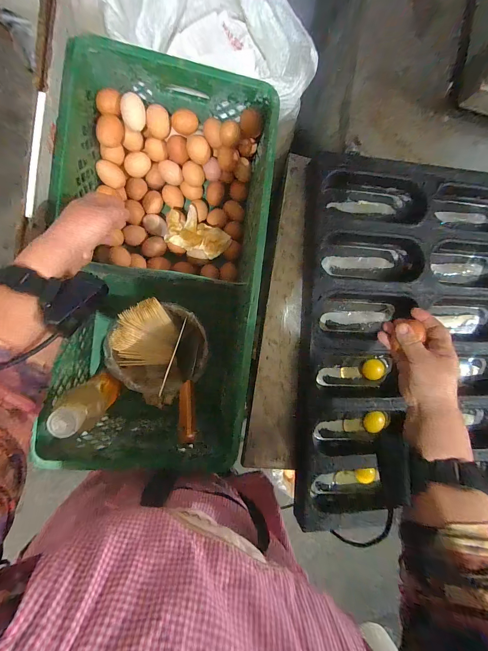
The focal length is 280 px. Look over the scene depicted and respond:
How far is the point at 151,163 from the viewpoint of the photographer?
54.9cm

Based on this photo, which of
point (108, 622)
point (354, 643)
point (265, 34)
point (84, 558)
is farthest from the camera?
point (265, 34)

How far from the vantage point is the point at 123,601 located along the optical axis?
0.178 metres

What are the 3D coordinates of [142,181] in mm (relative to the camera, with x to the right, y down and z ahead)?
(-209, -299, 570)

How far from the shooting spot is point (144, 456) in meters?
0.479

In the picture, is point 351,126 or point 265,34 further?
point 265,34

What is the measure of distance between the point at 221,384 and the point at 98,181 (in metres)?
0.475

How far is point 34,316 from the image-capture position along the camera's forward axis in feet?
0.911

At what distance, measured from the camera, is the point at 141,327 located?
49.5 cm

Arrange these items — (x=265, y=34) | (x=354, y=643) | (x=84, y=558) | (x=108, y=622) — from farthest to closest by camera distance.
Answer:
(x=265, y=34)
(x=354, y=643)
(x=84, y=558)
(x=108, y=622)

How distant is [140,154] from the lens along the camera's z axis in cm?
53.3

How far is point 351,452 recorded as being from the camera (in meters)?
0.482

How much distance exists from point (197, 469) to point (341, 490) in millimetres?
254

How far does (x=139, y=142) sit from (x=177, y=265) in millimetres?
236

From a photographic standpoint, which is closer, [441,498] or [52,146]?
[441,498]

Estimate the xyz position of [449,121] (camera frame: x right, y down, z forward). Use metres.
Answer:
(0.402, -0.399, 0.538)

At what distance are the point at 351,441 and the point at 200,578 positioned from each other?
0.360 metres

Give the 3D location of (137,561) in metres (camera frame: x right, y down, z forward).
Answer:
(-0.079, 0.176, 0.205)

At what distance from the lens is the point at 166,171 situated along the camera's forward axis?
0.550m

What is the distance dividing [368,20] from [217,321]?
0.632 meters

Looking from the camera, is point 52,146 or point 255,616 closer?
point 255,616

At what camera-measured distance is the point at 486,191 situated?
0.500m

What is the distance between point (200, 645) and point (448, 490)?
0.280 metres
